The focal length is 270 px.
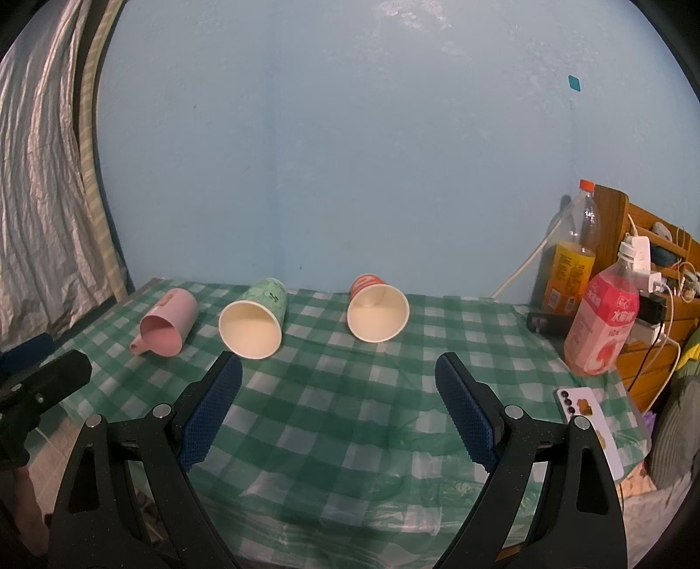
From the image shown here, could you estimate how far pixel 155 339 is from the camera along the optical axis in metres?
0.34

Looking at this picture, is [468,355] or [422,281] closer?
[468,355]

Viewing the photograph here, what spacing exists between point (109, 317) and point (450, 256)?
27.23 inches

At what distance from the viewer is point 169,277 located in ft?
1.91

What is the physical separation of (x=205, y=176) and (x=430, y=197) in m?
0.43

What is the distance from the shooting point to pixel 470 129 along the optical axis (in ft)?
1.15

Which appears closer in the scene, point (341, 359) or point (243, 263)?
point (341, 359)

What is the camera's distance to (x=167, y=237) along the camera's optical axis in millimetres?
535

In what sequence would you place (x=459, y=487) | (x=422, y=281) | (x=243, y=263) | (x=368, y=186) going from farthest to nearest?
(x=243, y=263), (x=422, y=281), (x=368, y=186), (x=459, y=487)

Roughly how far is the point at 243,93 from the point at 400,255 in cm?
42.1

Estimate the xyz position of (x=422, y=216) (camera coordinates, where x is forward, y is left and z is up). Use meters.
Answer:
(0.434, -0.140, 0.117)

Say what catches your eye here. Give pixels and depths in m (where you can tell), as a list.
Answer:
- orange-capped bottle (573, 254)
- phone (603, 429)
- dark remote (547, 323): 0.357 m
- pink drink bottle (603, 323)
- pink mug (169, 323)

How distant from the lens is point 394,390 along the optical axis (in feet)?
0.98

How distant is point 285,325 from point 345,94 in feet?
1.28

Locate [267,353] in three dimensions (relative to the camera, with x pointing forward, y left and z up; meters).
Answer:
(0.346, 0.097, -0.090)

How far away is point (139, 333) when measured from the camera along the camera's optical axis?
1.236ft

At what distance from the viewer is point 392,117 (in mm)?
368

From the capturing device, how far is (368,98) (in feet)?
1.18
